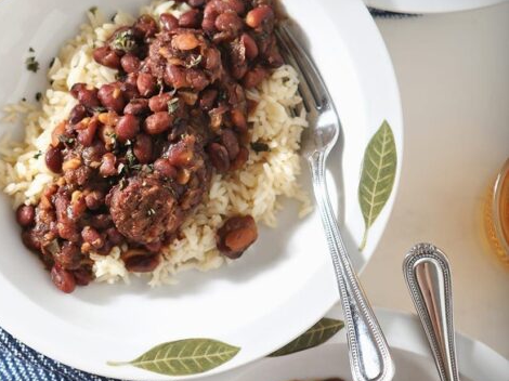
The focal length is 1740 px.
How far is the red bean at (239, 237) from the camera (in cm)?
98.4
